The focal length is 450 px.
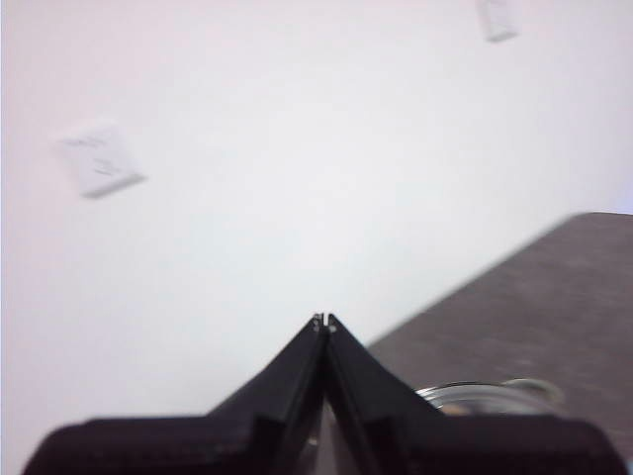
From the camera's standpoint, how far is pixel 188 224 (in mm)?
751

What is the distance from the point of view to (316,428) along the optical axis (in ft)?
0.38

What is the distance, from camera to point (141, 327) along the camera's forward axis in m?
0.75

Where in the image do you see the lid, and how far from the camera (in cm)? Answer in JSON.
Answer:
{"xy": [485, 396], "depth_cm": 50.6}

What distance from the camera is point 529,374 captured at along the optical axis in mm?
685

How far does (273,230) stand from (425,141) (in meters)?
0.38

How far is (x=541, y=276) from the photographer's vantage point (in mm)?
925

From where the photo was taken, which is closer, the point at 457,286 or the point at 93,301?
the point at 93,301

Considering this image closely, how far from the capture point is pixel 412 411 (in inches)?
3.11

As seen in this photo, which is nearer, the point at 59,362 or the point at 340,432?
the point at 340,432

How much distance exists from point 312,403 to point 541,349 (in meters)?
0.73

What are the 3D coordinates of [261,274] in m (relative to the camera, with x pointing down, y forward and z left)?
(0.067, 0.826, 0.114)

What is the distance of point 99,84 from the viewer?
2.162 feet

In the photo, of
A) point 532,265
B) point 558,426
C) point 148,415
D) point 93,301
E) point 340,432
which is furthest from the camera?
point 532,265

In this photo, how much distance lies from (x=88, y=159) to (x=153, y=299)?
0.789ft

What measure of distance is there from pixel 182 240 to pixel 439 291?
1.901 ft

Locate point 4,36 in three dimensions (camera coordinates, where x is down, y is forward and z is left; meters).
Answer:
(-0.270, 0.595, 0.426)

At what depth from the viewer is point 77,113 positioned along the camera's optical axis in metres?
0.65
